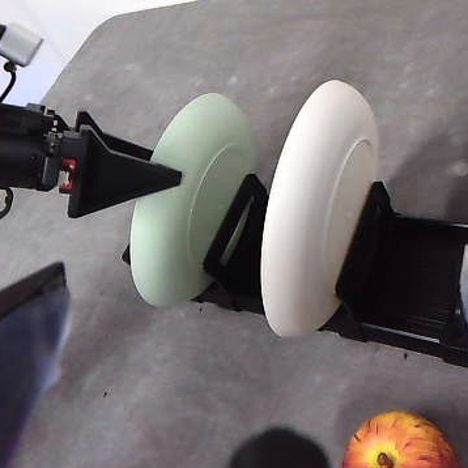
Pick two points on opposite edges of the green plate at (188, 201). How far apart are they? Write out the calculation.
True size ≈ 18.6 cm
Edge pixels: (149, 304), (226, 97)
Size in the image = √((226 - 149)² + (304 - 97)²) = 221 px
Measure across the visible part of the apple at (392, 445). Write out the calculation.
True size ≈ 6.6 cm
Edge pixels: (347, 445), (451, 445)
Size in the image = 451 - 347 = 104 px
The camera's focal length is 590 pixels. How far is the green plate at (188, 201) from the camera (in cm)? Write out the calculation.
Depth = focal length · true size / size in the image = 590 · 18.6 / 221 = 49.7 cm
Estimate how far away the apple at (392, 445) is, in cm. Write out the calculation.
Depth = focal length · true size / size in the image = 590 · 6.6 / 104 = 37.4 cm
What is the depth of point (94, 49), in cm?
109.8
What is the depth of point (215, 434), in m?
0.499
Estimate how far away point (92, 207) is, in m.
0.418
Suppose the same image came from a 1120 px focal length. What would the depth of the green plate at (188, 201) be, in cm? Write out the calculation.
Depth = focal length · true size / size in the image = 1120 · 18.6 / 221 = 94.3 cm
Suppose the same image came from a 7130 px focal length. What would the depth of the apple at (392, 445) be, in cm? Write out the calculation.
Depth = focal length · true size / size in the image = 7130 · 6.6 / 104 = 452.5 cm
